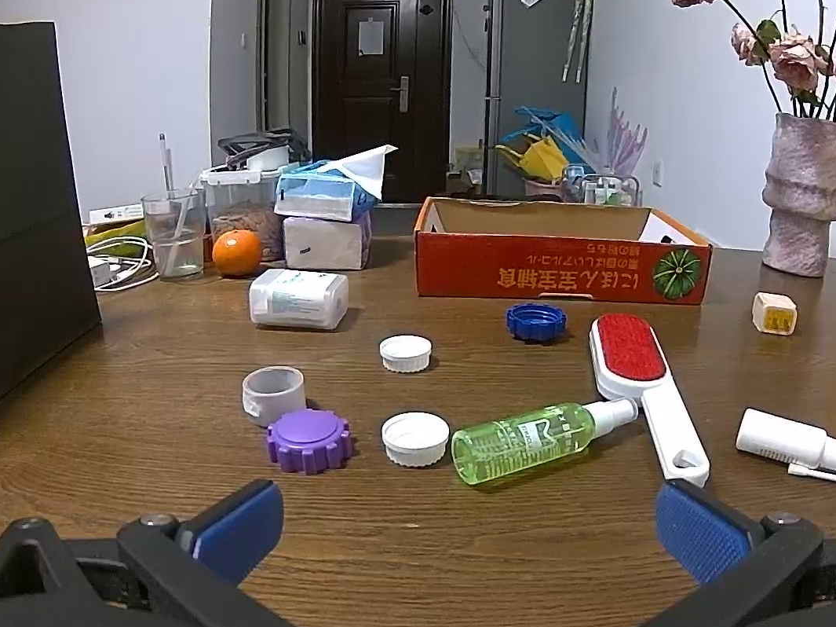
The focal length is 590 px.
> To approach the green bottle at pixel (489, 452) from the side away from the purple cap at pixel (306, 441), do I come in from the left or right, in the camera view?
right
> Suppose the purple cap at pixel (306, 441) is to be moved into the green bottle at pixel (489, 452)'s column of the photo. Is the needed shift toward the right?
yes
